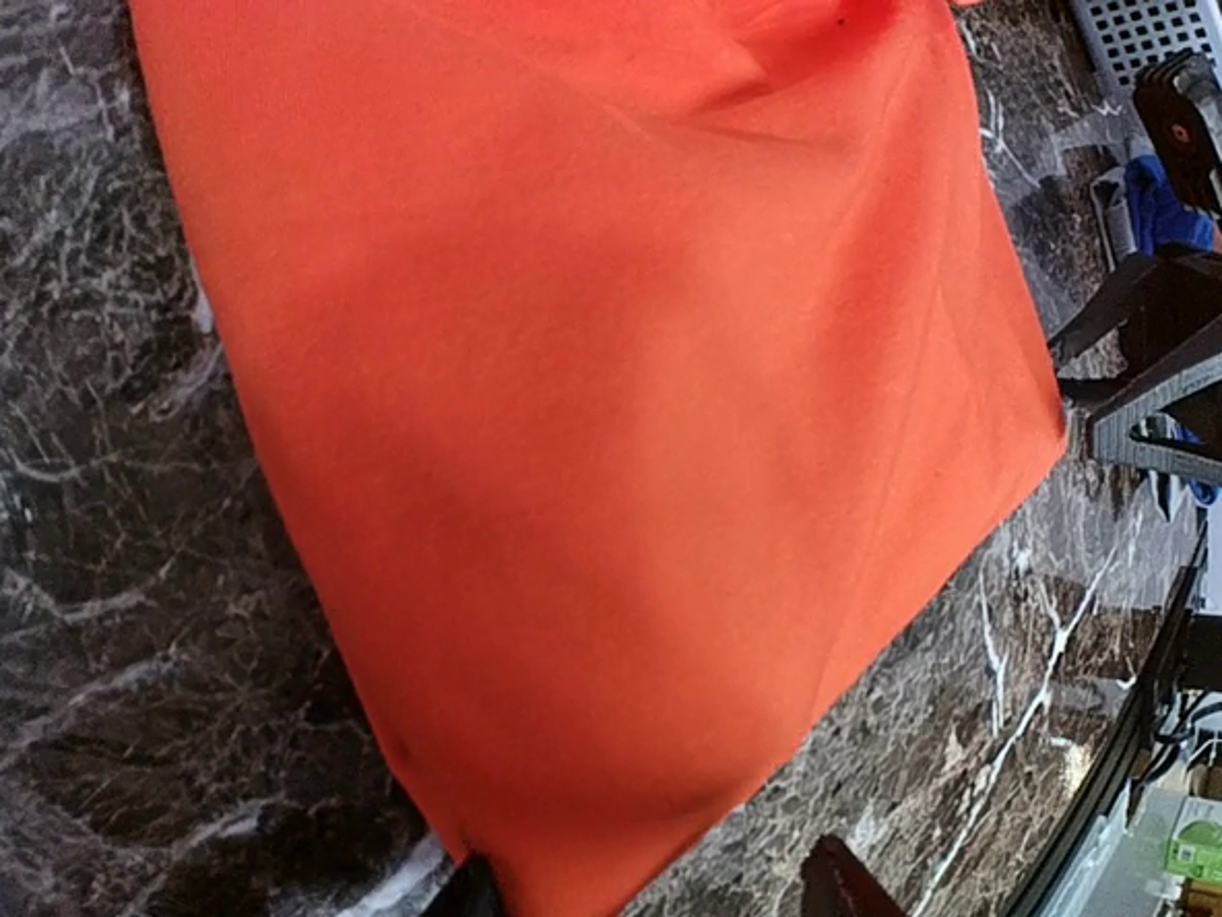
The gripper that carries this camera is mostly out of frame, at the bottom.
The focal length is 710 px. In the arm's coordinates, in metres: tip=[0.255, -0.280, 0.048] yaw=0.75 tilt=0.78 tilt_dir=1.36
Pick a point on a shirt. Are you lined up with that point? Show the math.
Shirt: at (599, 414)
Where the gripper would land if lowered straight down: (635, 859)
Error right in the picture ≈ -0.007 m
Error up in the picture ≈ 0.066 m
Picture right, in the arm's axes = (cos(yaw), sin(yaw)) = (cos(0.75), sin(0.75)) = (0.732, 0.682)
Picture up, in the arm's axes = (-sin(yaw), cos(yaw)) = (-0.682, 0.732)
Move = error right × picture right + error up × picture up = -0.007 × (0.732, 0.682) + 0.066 × (-0.682, 0.732) = (-0.050, 0.044) m
Goal = tip + move = (0.255, -0.280) + (-0.050, 0.044) = (0.205, -0.236) m
Distance to move = √((-0.050)² + 0.044²) = 0.067 m
Lined up (within 0.02 m)? 0.067 ≥ 0.02, so no
